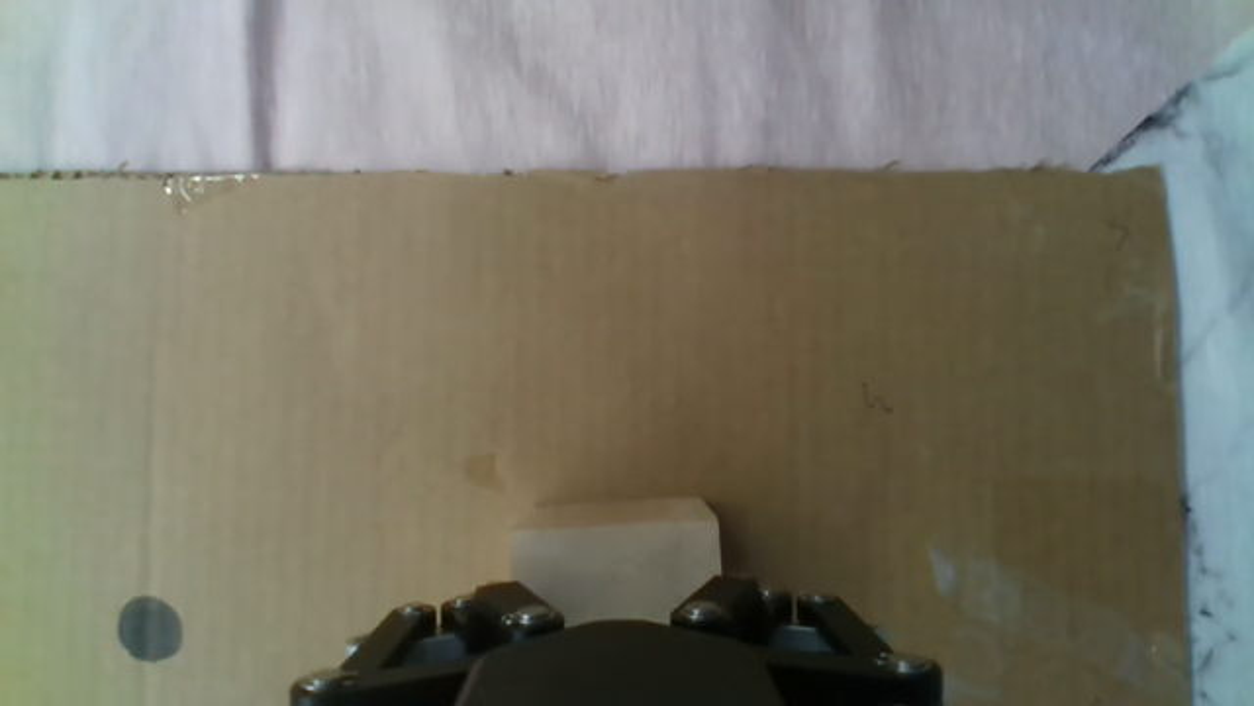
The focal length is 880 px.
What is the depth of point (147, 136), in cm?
31.7
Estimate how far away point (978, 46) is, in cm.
32.3
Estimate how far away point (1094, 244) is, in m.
0.32
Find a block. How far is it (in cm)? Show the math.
Position in the image: (612, 557)
Endpoints: (512, 564), (720, 559)
Size in the image = √((720 - 512)² + (564 - 559)²) = 208 px
Physical size ≈ 5.7 cm
Distance = focal length · physical size / size in the image = 880 · 5.7 / 208 = 24.1 cm
